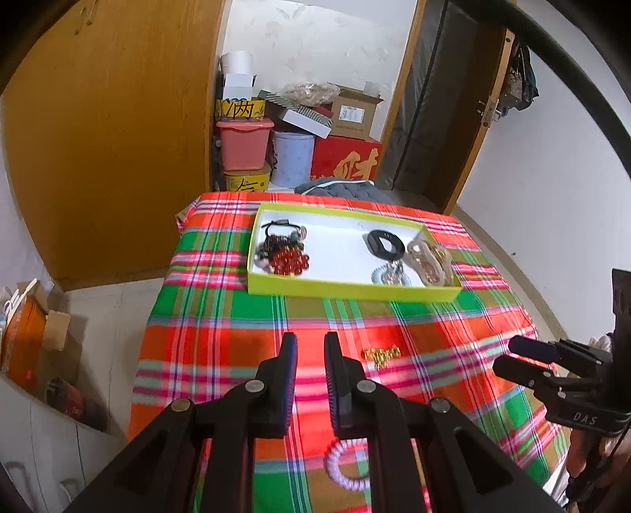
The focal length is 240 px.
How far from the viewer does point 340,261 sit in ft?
1.064

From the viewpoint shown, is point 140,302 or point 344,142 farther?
point 344,142

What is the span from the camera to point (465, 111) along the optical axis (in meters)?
1.320

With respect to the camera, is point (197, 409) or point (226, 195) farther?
point (226, 195)

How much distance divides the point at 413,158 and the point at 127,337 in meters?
2.169

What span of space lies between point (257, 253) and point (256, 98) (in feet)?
2.722

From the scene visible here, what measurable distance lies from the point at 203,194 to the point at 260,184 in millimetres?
583

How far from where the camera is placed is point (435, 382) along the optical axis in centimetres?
21.7

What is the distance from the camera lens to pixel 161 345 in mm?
194

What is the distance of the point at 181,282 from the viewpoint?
25.2 centimetres

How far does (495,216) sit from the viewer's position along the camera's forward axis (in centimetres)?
149.9

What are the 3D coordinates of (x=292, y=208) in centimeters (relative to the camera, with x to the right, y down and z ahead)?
(-3.2, -10.0, 35.8)

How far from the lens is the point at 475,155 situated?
92.0cm

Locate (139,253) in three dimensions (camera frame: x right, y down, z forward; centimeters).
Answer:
(-63.1, -7.7, 71.8)

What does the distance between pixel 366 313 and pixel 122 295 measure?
0.945 metres

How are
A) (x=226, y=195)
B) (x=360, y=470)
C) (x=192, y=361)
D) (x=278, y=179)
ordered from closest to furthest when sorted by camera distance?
(x=360, y=470) < (x=192, y=361) < (x=226, y=195) < (x=278, y=179)

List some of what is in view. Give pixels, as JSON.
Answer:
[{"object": "lilac coiled hair tie", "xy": [347, 466]}]

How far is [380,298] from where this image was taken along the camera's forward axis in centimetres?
28.1
